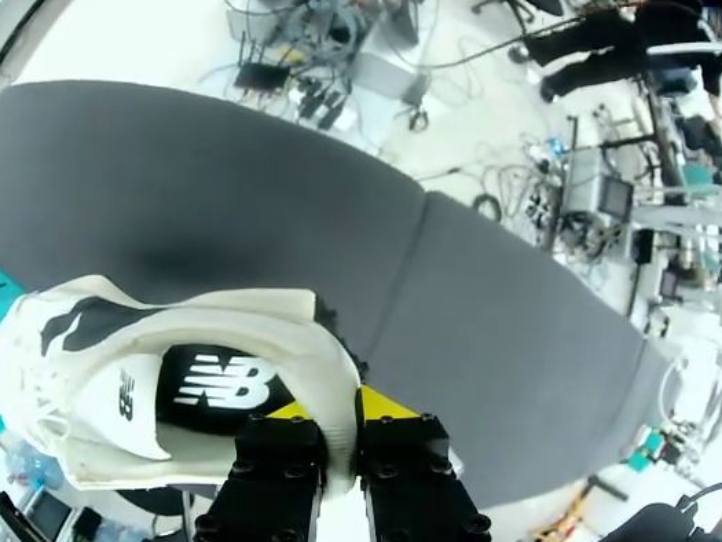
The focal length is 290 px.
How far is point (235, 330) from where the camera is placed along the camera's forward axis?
3.96 inches

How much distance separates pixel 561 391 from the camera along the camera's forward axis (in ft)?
1.898

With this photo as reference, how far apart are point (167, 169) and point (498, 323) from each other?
0.607m

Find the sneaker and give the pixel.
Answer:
[167,381]

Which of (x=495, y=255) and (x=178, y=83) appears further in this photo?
(x=178, y=83)

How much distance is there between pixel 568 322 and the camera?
1.807ft

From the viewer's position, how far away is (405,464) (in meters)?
0.069

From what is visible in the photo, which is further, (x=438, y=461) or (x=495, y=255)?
(x=495, y=255)

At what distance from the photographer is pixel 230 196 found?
362 mm

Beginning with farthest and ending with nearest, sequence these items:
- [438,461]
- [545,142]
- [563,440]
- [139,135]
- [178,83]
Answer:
[545,142]
[178,83]
[563,440]
[139,135]
[438,461]

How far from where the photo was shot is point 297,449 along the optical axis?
7.2cm

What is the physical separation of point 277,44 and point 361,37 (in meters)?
0.334

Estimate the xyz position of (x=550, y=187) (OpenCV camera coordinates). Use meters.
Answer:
(1.122, -0.492, 1.399)

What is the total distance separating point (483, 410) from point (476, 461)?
0.511 ft

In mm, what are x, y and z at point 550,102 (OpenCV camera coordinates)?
(1296, -1137, 1404)

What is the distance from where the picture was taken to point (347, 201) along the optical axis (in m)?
0.403

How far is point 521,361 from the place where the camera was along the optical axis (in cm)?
51.9

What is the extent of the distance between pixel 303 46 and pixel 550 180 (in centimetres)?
147.6
